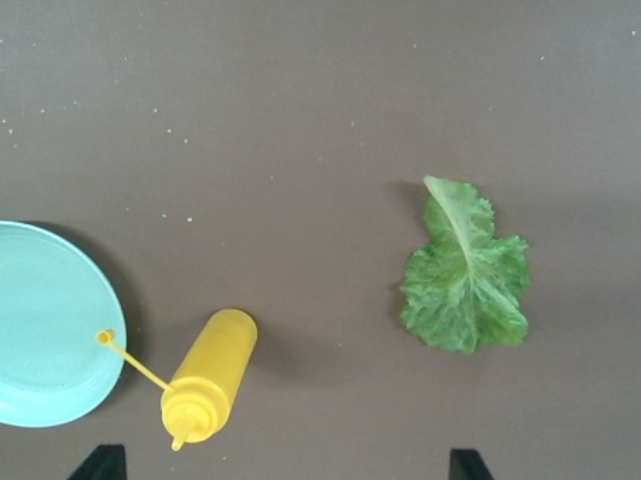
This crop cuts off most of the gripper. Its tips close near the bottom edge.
[INFO] side shift to align with the leaf (cm; positive means right): 13
[INFO] the mint green plate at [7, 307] forward separation from the jaw tips along the gripper's axis (cm): 35
[INFO] sideways offset of the mint green plate from fingertips (cm; count right as positive): -28
